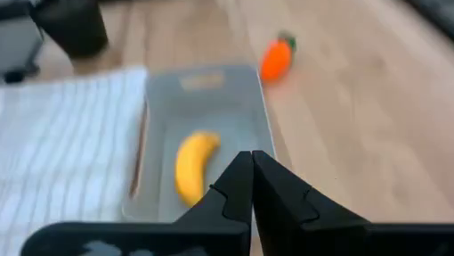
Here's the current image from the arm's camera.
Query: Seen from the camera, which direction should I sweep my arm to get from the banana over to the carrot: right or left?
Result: Right.
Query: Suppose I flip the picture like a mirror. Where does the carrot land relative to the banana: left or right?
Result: Left.
